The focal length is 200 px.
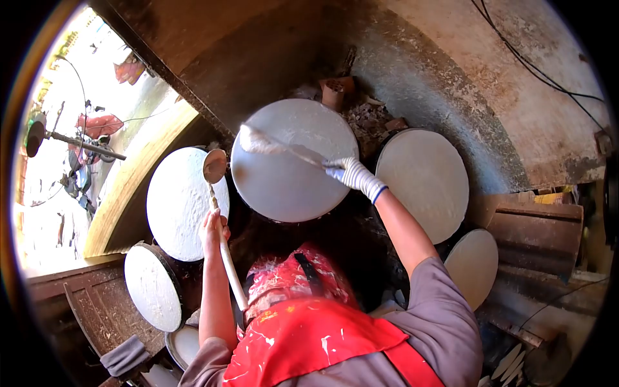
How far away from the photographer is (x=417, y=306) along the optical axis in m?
0.251

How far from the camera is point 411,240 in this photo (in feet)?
1.178

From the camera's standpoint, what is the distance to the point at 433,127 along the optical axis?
71.6cm

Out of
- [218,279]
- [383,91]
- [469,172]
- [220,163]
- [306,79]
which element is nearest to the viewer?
[218,279]

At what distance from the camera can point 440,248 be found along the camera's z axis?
58.5cm

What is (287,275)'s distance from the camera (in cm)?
48.1

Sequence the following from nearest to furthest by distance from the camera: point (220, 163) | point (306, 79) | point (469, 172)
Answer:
point (220, 163) < point (469, 172) < point (306, 79)

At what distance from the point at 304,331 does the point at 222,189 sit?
0.471 m

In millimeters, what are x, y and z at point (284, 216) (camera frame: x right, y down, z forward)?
(-90, 46, 536)

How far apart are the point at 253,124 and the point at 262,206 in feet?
0.823

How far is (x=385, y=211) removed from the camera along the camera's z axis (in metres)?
0.409

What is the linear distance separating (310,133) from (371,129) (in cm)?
47.6

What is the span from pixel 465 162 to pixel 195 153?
1059mm

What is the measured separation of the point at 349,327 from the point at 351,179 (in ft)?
1.061

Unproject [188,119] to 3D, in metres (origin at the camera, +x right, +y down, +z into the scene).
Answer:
(-0.734, -0.457, 0.875)

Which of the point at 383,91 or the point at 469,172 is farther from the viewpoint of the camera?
the point at 383,91

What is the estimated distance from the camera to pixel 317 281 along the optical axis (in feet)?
1.464

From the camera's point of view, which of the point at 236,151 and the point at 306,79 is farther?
the point at 306,79

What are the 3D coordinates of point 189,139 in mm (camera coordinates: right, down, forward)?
(-790, -375, 990)

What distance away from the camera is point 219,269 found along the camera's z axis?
0.351 m

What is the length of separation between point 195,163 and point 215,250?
346mm

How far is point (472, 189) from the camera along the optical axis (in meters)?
0.735

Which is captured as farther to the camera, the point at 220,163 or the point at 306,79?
the point at 306,79
